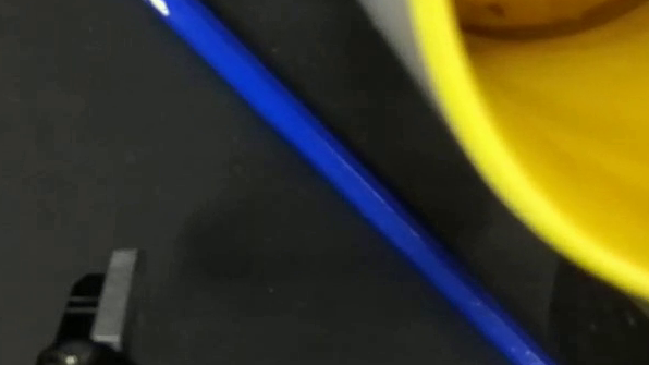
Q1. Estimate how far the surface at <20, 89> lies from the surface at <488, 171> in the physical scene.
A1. roughly 4.7 inches

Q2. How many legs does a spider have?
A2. A spider has eight legs.

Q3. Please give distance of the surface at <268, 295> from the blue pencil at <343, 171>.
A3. roughly 1.5 inches

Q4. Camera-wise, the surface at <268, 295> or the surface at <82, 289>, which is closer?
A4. the surface at <82, 289>

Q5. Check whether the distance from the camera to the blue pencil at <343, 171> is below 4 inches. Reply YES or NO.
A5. NO

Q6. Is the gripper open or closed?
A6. I can't tell for sure, as only one gripper finger is clearly visible, at the lower left.

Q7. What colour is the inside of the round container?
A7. Yellow

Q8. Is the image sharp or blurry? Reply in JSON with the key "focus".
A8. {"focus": "blurry"}

